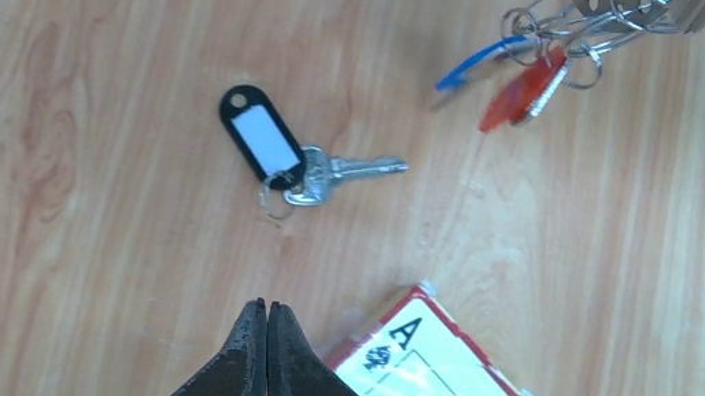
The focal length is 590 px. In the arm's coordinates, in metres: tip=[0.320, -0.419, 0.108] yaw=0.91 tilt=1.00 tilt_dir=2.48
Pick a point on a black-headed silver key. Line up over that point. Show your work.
Black-headed silver key: pixel (333, 170)
Spot straight below the gripper: (267, 316)
Error right in the picture ≈ 0.028 m
Error up in the picture ≈ 0.061 m
Picture right, in the arm's axes = (cos(yaw), sin(yaw)) = (cos(0.91), sin(0.91)) = (0.614, 0.790)
Picture up, in the arm's axes = (-sin(yaw), cos(yaw)) = (-0.790, 0.614)
Move = error right · picture right + error up · picture up = 0.028 · (0.614, 0.790) + 0.061 · (-0.790, 0.614) = (-0.031, 0.060) m
Target = tip + move = (0.320, -0.419) + (-0.031, 0.060) = (0.289, -0.359) m
Length of the move = √((-0.031)² + 0.060²) = 0.068 m
Lined up to begin with (within 0.02 m)? 0.068 ≥ 0.02, so no
